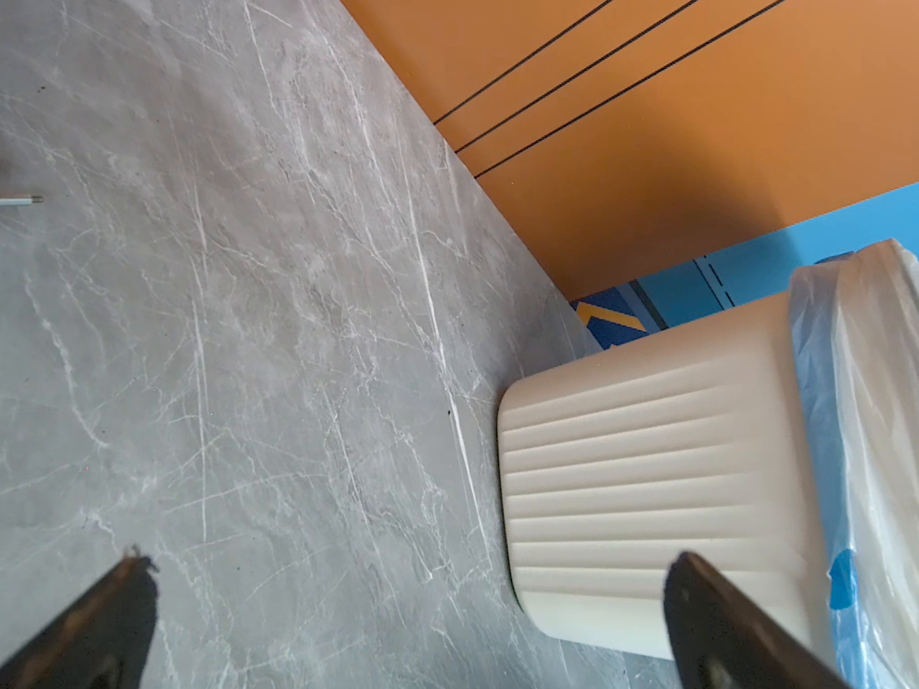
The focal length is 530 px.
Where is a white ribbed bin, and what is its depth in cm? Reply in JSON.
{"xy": [655, 458], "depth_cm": 35.5}
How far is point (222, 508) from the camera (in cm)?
28.1
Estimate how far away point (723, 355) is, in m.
0.340
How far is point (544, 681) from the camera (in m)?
0.422
